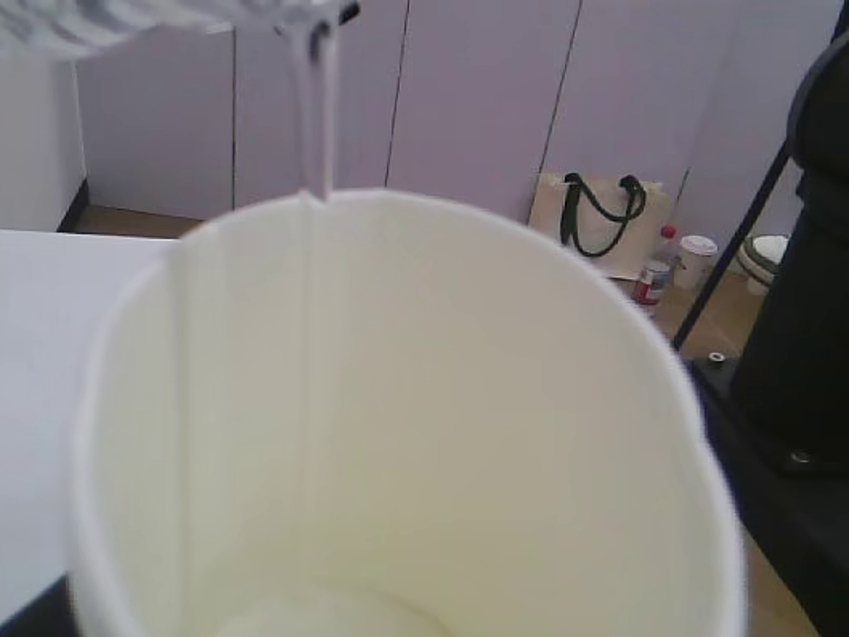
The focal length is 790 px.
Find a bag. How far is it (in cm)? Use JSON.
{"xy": [604, 217], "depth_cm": 218.0}
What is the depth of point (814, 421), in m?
0.29
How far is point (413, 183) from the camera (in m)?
2.09
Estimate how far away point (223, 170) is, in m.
2.04
